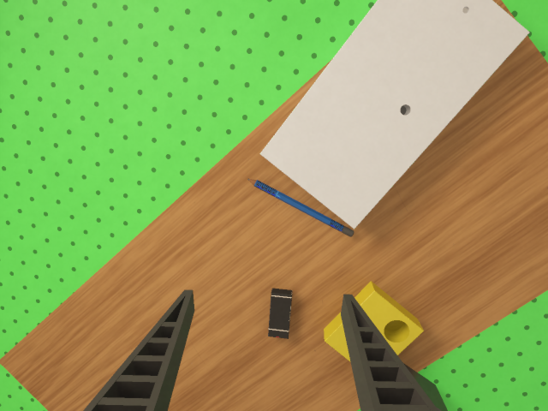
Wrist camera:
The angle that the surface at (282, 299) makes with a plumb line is 89°.
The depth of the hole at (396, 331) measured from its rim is 2.2 cm.
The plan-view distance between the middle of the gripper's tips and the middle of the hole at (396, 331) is 16.9 cm.
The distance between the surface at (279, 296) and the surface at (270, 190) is 11.2 cm.
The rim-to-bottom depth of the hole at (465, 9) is 0.3 cm.
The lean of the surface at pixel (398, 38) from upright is 90°.
